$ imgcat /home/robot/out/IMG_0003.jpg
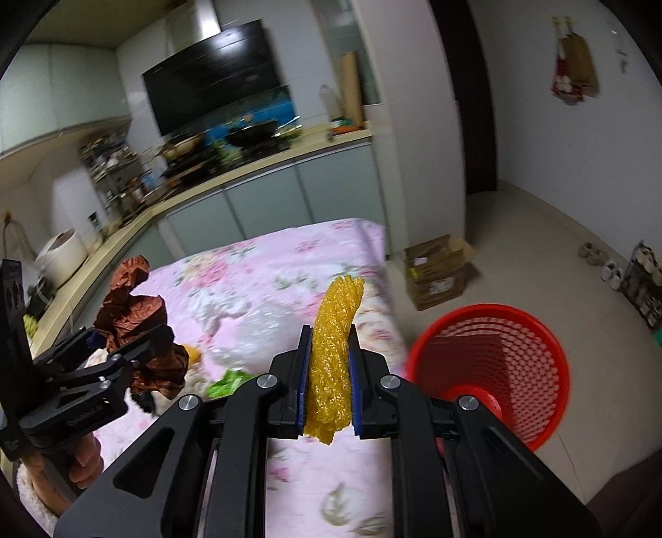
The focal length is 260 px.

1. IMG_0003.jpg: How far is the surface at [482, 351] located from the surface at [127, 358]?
~40.9 cm.
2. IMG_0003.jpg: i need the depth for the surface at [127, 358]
~11.0 cm.
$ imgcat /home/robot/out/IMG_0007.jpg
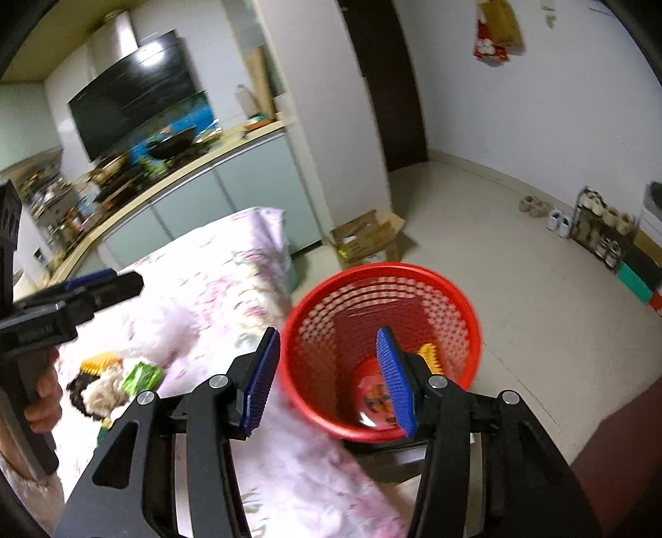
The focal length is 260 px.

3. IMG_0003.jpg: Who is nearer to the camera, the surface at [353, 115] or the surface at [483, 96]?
The surface at [353, 115].
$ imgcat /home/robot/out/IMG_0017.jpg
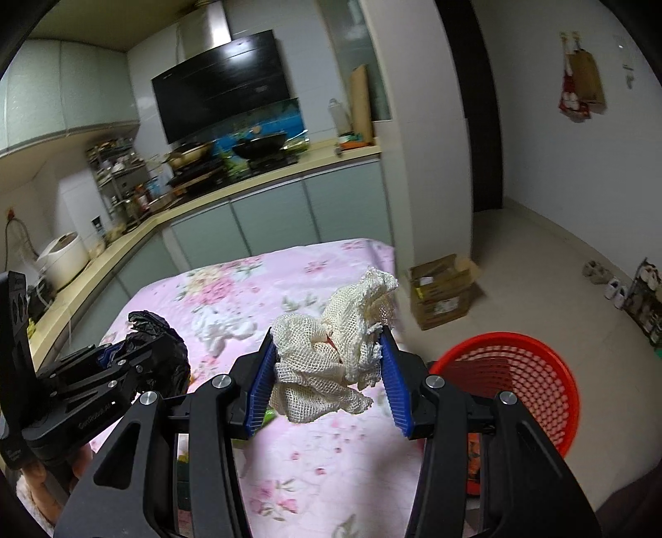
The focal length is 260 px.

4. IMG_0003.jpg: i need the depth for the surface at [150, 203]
~123.4 cm.
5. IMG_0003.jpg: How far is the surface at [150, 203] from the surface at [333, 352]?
~162.9 cm.
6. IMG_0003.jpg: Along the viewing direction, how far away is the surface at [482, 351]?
~31.4 cm.
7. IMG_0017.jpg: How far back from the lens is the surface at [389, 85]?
~70.7 cm.
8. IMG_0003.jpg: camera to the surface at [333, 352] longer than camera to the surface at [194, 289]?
No.
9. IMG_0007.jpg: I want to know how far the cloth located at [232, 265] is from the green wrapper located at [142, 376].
~21.2 cm.
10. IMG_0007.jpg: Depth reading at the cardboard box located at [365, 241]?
~107.4 cm.
